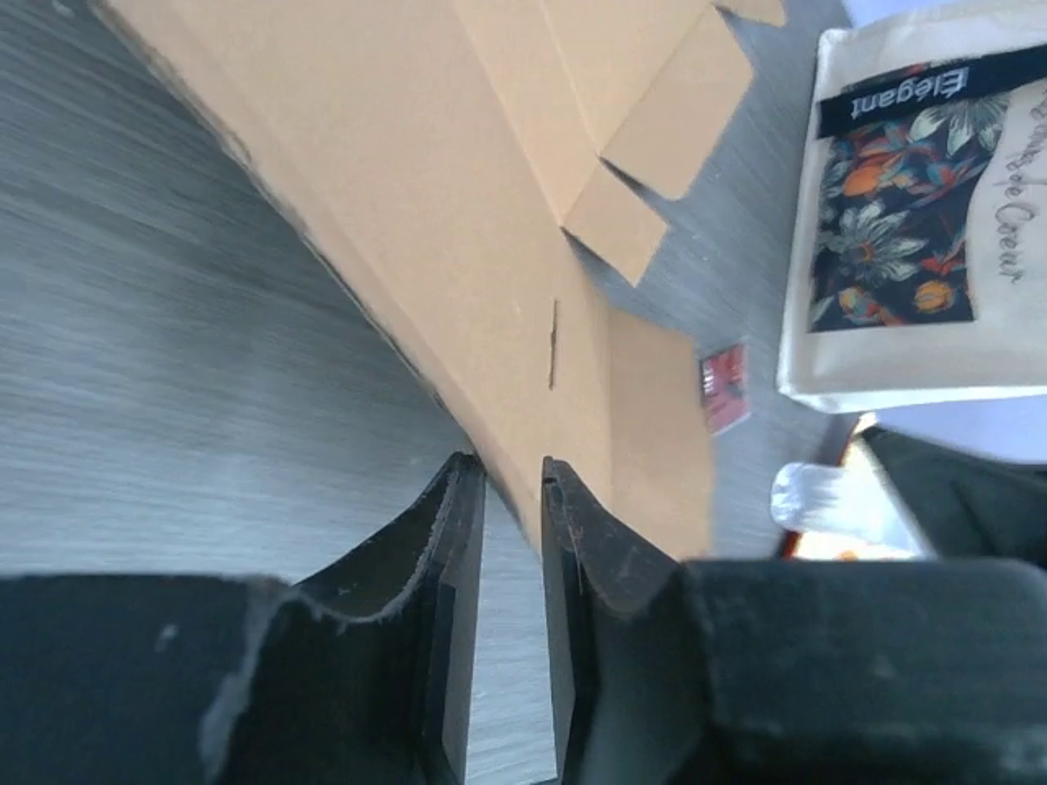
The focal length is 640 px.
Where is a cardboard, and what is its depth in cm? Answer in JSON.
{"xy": [427, 138], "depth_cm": 27.0}
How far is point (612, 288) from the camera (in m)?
0.403
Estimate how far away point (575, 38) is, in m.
0.357
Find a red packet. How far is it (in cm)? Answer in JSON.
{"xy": [725, 385], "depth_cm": 51.2}
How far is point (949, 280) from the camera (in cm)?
47.6
